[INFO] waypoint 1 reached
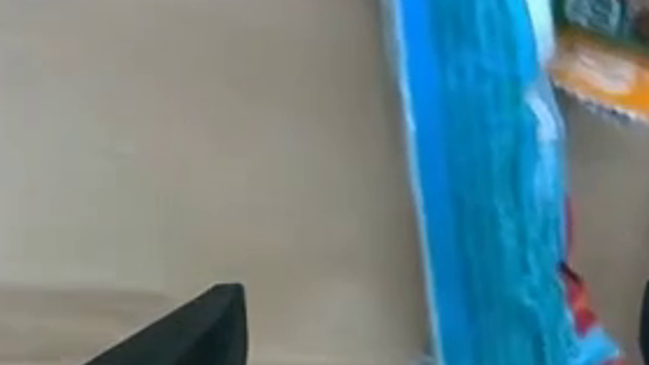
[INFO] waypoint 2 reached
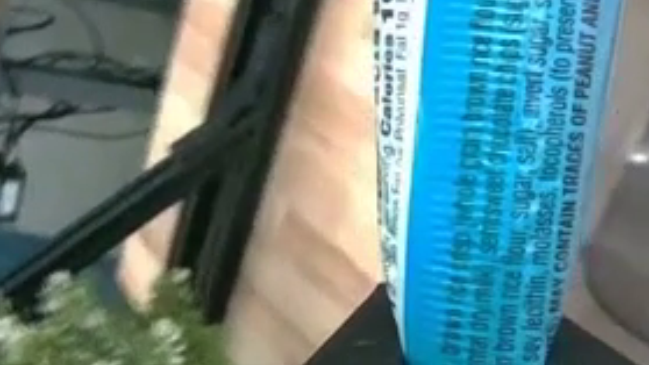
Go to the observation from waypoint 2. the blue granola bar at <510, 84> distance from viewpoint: 7.3cm
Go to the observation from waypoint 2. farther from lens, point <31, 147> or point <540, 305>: point <31, 147>
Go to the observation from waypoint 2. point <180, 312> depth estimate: 34.1cm
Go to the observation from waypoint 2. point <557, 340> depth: 8.2cm
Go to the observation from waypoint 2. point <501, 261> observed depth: 7.7cm
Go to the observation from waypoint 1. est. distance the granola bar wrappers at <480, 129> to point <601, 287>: 5.0cm
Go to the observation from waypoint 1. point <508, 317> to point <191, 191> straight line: 6.6cm
